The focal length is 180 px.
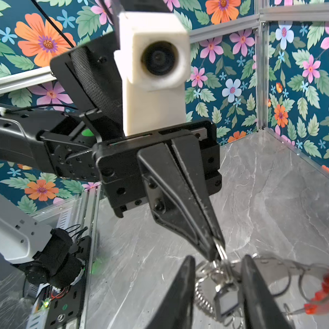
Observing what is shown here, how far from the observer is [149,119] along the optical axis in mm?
152

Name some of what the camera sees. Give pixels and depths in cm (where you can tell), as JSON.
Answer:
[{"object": "keys", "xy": [225, 305], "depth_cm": 6.4}, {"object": "keyring", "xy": [282, 268]}]

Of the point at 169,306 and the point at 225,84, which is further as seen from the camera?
the point at 225,84

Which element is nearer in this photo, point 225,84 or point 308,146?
point 308,146

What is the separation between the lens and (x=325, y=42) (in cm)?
37.0

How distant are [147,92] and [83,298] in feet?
1.741

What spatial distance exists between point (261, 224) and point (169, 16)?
1.578 ft

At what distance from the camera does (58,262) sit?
0.483 m

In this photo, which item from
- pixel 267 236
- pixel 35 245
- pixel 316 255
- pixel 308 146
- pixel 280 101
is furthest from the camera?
pixel 280 101

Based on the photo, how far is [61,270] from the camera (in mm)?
503

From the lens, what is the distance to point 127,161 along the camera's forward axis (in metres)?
0.149

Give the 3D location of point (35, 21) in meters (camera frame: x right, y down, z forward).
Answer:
(-0.297, -0.325, 0.545)

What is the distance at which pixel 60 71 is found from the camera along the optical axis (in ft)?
0.687

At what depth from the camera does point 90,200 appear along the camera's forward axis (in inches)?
30.26

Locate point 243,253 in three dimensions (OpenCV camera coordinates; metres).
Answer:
(0.189, 0.202, 0.415)

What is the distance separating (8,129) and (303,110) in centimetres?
68.4

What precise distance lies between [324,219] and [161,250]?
42.7 centimetres

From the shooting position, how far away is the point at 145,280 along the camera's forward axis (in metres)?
0.476
